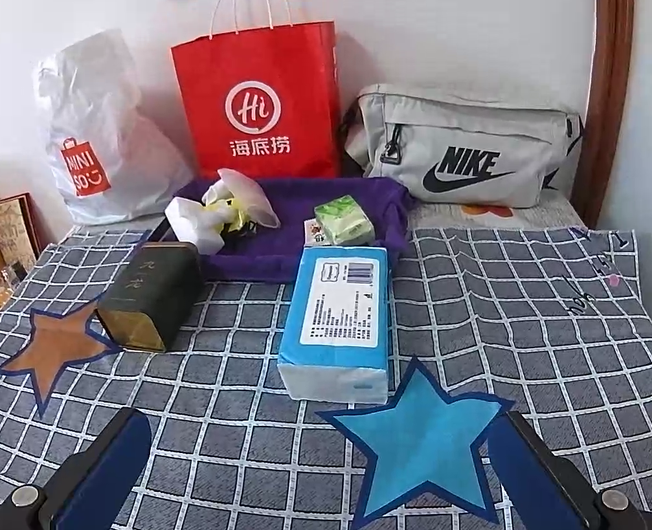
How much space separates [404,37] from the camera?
0.582 meters

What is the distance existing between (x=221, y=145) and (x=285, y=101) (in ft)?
0.424

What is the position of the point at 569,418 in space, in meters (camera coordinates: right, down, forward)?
(0.222, 0.134, 0.292)

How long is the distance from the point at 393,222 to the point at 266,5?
426 mm

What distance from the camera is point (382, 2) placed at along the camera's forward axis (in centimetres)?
54.8

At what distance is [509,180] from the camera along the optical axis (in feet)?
1.826

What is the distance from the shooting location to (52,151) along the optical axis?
1.791 feet

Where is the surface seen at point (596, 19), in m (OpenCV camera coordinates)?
(0.485, -0.457, 0.493)

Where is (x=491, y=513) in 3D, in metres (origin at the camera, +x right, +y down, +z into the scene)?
(0.126, 0.184, 0.239)

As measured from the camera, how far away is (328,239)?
0.513m

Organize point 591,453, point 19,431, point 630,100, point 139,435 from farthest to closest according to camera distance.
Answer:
point 630,100
point 19,431
point 591,453
point 139,435

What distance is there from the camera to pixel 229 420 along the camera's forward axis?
1.071 feet

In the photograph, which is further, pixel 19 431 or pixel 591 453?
pixel 19 431

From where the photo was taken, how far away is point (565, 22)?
51.7 centimetres

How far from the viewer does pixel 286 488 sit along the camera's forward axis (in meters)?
0.275

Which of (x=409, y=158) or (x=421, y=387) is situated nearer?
(x=421, y=387)

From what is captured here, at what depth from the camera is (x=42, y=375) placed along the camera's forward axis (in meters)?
0.369

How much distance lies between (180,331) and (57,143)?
0.403 metres

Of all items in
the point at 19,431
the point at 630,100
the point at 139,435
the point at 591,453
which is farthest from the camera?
the point at 630,100

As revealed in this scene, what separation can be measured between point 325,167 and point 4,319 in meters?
0.547

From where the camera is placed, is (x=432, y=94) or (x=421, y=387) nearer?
(x=421, y=387)

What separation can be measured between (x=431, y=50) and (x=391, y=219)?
1.084 feet

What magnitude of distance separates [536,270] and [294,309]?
0.319 meters
